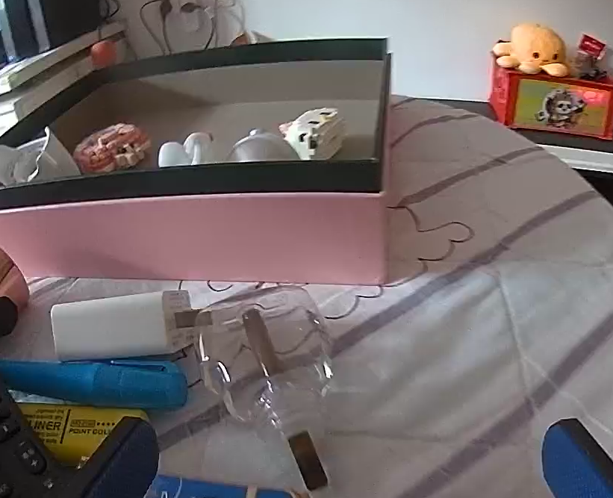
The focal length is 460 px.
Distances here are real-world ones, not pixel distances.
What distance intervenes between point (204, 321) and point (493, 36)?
1.253 m

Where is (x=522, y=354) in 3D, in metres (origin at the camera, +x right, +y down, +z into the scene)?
(0.080, 0.038, 0.154)

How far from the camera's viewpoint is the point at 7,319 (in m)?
0.189

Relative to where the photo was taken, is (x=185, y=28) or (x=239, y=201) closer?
(x=239, y=201)

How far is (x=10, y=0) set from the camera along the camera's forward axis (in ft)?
2.917

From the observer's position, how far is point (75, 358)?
15.4cm

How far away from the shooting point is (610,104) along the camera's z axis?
3.096 feet

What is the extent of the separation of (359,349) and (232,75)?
0.973 ft

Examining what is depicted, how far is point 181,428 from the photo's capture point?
0.488 ft

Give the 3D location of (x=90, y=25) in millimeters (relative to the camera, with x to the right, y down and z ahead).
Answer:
(-635, -661, 1125)

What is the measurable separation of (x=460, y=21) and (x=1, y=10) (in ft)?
4.069

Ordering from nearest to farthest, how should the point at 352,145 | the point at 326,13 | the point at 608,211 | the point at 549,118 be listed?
the point at 608,211, the point at 352,145, the point at 549,118, the point at 326,13

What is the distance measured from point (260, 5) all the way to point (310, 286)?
121.2 centimetres

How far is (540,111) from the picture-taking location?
100.9 cm

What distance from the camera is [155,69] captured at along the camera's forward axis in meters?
0.385

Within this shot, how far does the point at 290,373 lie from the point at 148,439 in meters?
0.062

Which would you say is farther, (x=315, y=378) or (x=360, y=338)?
(x=360, y=338)

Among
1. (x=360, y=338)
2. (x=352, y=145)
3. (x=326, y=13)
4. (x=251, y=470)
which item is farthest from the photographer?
(x=326, y=13)

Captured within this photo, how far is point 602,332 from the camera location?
156 millimetres

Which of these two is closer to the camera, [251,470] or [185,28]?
[251,470]

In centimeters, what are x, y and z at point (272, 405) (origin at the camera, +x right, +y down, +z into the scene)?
(-1.1, 5.0, 14.2)

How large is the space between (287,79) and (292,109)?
30mm

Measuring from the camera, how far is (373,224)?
0.180 metres
